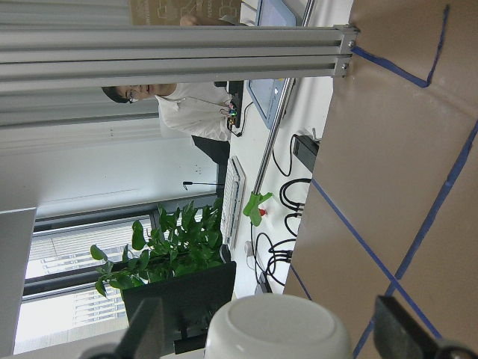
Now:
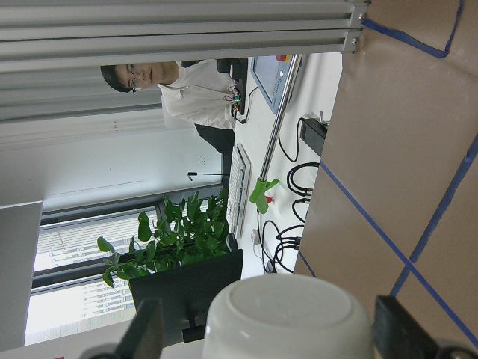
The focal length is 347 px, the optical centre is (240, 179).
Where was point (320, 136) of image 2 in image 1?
[312, 153]
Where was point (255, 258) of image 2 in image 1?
[247, 270]
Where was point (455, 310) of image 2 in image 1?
[437, 326]
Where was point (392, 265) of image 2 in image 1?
[378, 281]
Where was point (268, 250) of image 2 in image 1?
[261, 263]
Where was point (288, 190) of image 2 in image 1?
[281, 204]
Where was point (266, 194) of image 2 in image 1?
[259, 206]
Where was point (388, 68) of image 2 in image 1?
[376, 93]
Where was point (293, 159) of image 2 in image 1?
[287, 174]
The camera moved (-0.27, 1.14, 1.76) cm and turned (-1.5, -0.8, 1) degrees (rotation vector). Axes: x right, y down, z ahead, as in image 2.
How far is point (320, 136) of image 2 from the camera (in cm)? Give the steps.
In image 1: (312, 153)
Lens distortion: small
Without the rotation = (312, 153) rotated by (1.5, 0.8, -1) degrees = (317, 142)
Shift in y = 142 - 136 = 6 px, too small to triangulate
Depth ≈ 69.5 cm
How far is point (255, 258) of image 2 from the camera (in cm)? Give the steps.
In image 1: (247, 270)
Lens distortion: small
Without the rotation = (247, 270) rotated by (1.5, 0.8, -1) degrees = (253, 260)
Shift in x = 253 - 255 = -2 px, too small to triangulate
Depth ≈ 133.1 cm
